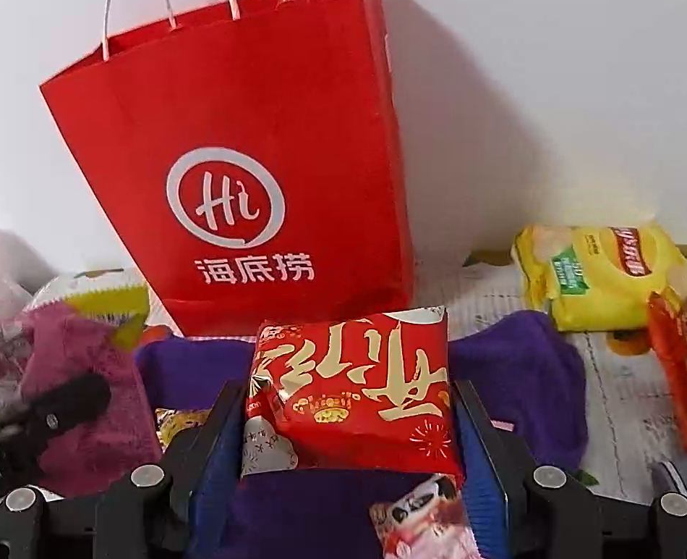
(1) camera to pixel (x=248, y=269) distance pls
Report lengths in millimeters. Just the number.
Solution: 333
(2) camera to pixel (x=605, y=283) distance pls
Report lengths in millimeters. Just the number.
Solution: 317
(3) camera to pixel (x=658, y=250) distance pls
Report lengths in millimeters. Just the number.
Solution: 325
